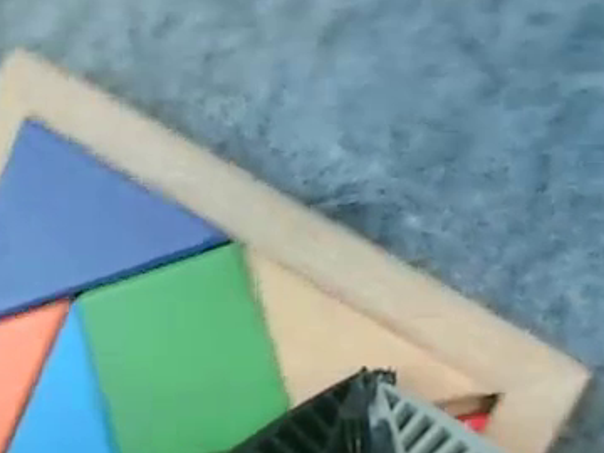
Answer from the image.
Tell me how far into the scene the green square at (182,353) sits, measured from the camera.
a: 0.080 meters
b: 0.379 meters
c: 0.226 meters
d: 0.135 meters
Answer: d
Give me the depth of the surface at (242,338).
a: 0.076 meters
b: 0.130 meters
Answer: b
For my depth test, please say which of the light blue triangle at (56,428) and the surface at (544,284) is the farther object.
a: the light blue triangle at (56,428)
b: the surface at (544,284)
Answer: a
Could you estimate how far the surface at (432,242) is from the camera?
a: 0.127 meters
b: 0.202 meters
Answer: a
What's the camera's distance to the surface at (473,395)?
a: 0.433 meters
b: 0.119 meters
c: 0.063 meters
d: 0.227 meters
Answer: b
how far away is the surface at (218,413) from the camera in this shot
a: 0.198 meters
b: 0.131 meters
Answer: b
